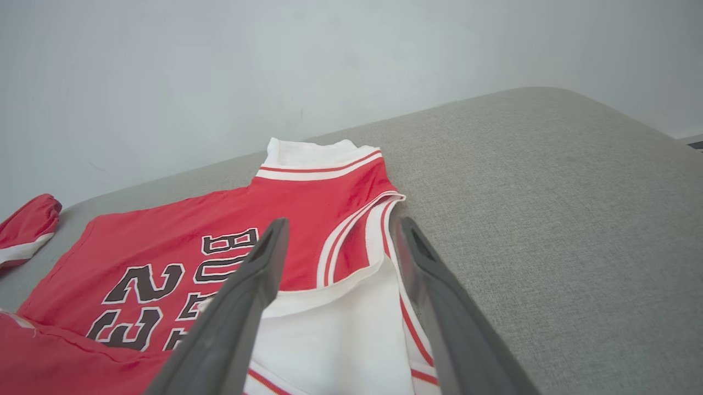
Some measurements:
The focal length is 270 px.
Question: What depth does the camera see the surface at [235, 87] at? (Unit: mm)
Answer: It's about 541 mm away.

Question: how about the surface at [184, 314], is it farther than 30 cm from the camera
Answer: no

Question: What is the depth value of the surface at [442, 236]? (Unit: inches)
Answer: I'd say 8 in.

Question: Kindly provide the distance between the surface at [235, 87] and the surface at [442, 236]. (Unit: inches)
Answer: Somewhere around 20 in.

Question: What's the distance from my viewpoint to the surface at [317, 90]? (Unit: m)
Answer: 0.54 m or so.

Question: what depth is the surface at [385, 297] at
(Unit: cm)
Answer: The surface at [385, 297] sits about 17 cm away.

